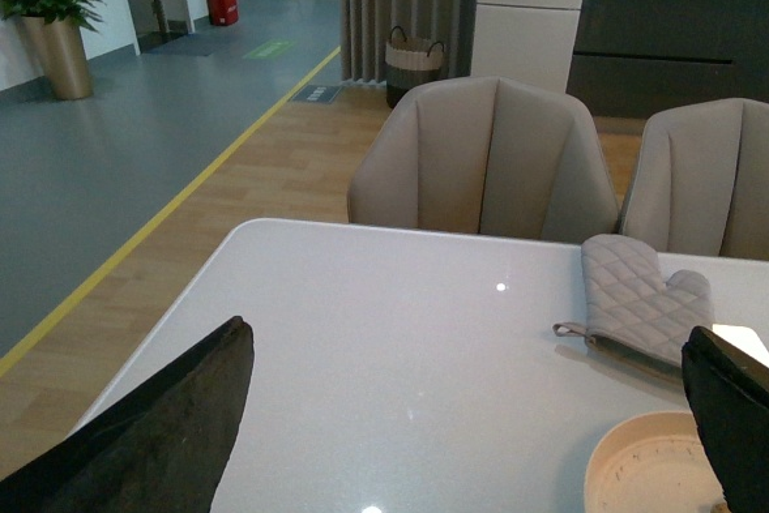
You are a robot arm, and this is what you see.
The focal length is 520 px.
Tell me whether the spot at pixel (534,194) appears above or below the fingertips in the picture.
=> The spot at pixel (534,194) appears above the fingertips in the picture.
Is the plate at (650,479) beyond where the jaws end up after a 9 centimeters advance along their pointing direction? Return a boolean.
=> true
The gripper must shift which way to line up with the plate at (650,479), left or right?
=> Right for the plate at (650,479).
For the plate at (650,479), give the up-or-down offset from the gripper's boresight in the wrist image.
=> That's 33.9 centimeters down, gripper frame.
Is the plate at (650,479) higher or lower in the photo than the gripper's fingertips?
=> In the photo, the plate at (650,479) appears lower than the gripper's fingertips.
